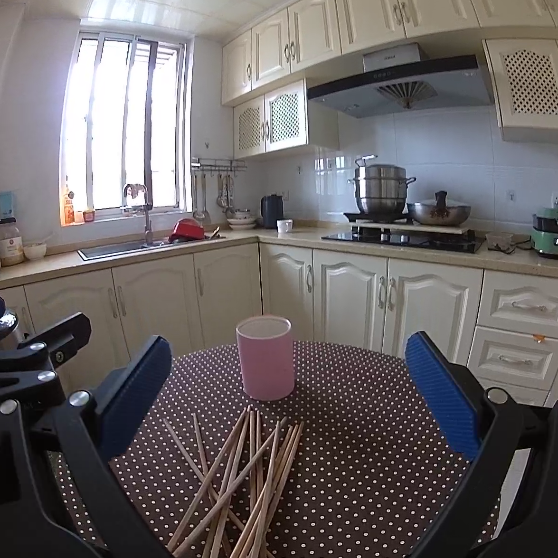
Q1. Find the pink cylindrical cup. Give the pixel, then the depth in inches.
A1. (263, 357), 15.0 inches

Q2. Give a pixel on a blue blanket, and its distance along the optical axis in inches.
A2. There isn't a blue blanket in this view.

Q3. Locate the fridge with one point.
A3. I can't see the fridge here.

